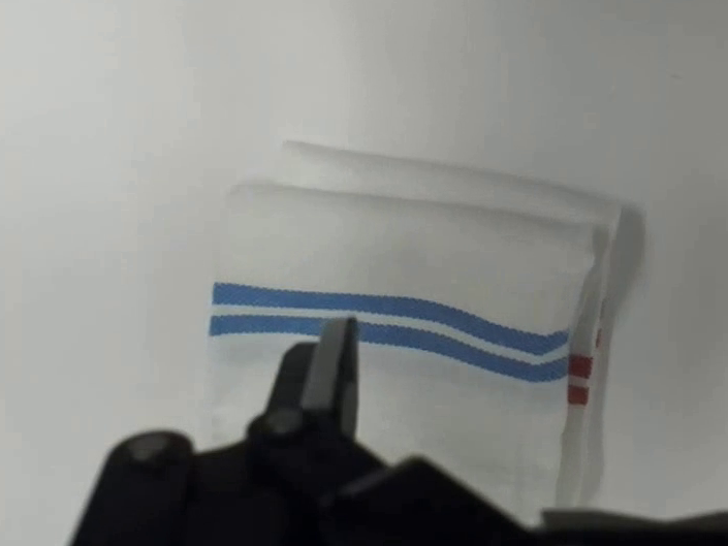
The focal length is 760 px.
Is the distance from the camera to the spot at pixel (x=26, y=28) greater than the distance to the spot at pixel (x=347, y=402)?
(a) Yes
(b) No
a
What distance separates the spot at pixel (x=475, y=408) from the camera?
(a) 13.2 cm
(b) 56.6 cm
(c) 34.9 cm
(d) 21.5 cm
c
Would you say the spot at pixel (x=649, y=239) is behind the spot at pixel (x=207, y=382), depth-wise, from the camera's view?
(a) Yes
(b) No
b
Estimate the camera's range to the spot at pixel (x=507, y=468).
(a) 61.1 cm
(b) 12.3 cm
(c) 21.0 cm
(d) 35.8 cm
d
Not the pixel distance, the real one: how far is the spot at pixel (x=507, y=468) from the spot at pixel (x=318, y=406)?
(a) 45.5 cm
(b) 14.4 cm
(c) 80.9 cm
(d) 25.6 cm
d
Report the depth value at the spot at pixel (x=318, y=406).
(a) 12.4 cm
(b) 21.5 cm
a
